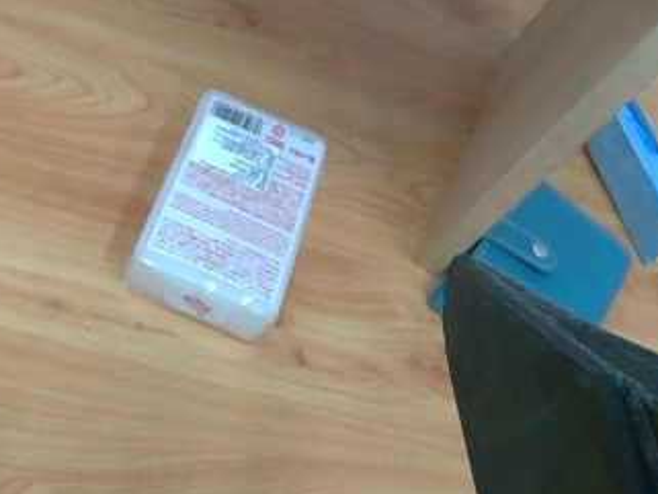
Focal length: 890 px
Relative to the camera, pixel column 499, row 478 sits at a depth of 129 millimetres.
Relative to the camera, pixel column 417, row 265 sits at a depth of 473 millimetres.
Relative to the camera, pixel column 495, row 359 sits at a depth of 131 millimetres.
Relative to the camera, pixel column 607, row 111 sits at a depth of 368 millimetres.
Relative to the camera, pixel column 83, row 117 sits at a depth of 433 millimetres.
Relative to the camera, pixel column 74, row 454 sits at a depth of 355 millimetres.
